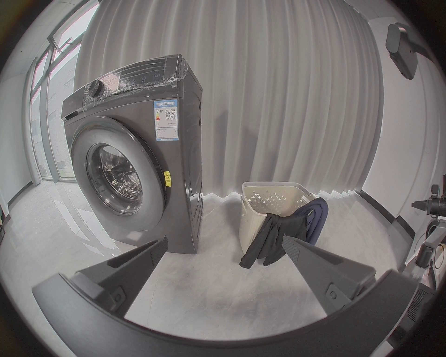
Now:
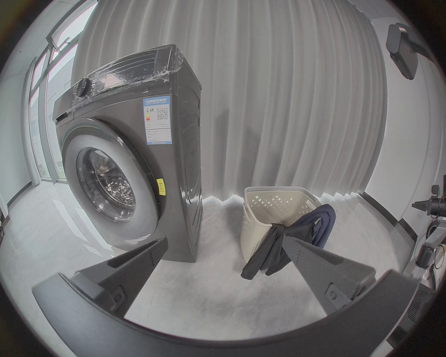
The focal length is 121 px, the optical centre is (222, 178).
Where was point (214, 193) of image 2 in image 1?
[214, 190]
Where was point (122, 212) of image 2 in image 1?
[128, 206]
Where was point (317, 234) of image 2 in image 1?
[311, 226]
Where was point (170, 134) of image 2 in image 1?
[177, 132]
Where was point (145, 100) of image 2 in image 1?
[156, 103]
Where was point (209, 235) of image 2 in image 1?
[209, 229]
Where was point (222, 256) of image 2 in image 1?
[222, 248]
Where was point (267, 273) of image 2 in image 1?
[264, 264]
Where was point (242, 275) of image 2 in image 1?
[240, 264]
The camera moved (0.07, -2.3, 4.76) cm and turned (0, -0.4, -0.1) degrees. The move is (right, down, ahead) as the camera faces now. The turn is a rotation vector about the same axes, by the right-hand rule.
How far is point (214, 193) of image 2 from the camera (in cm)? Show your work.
Same point in image 1: (214, 190)
Lens distortion: small
With the camera's turn undone = (214, 190) rotated by (0, 0.4, 0.1) degrees = (215, 190)
Disparity in y = 190 - 193 = -3 px, too small to triangulate
Estimated depth ≈ 106.8 cm
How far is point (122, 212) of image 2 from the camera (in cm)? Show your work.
Same point in image 1: (128, 206)
Lens distortion: too large to triangulate
Estimated depth ≈ 42.0 cm
